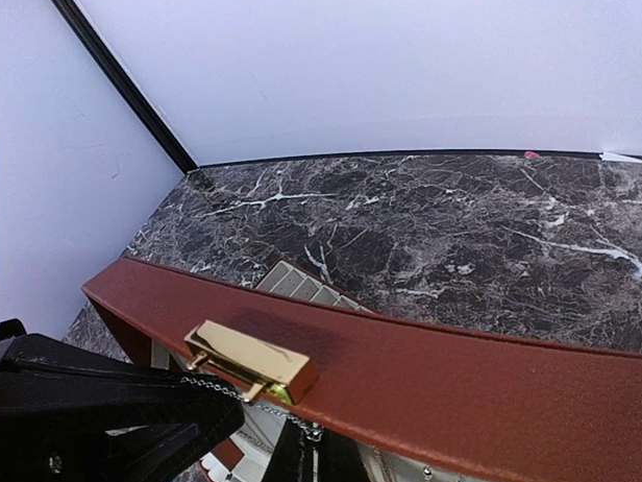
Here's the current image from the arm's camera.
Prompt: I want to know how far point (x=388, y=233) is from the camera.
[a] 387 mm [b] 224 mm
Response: [a] 387 mm

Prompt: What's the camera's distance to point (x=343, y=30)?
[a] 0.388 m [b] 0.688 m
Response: [a] 0.388 m

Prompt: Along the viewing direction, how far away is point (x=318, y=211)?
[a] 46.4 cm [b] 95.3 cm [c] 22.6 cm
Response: [a] 46.4 cm

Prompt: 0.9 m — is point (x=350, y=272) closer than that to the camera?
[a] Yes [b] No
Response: [a] Yes

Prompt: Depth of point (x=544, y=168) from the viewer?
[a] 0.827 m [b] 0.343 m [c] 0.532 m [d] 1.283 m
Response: [b] 0.343 m

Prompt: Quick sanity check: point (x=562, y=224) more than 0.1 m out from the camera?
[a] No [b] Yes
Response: [b] Yes

